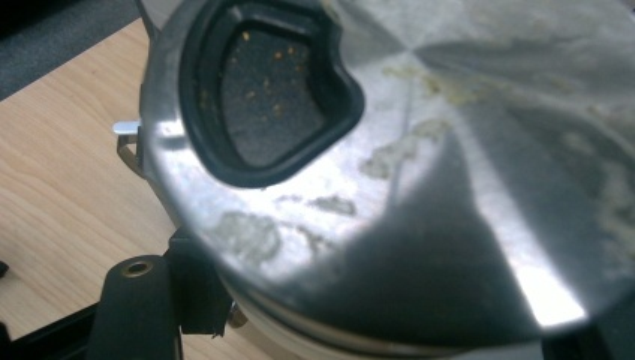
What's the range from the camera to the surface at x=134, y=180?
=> ~12.6 inches
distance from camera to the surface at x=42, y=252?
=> ~11.0 inches
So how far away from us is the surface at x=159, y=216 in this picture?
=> ~12.0 inches
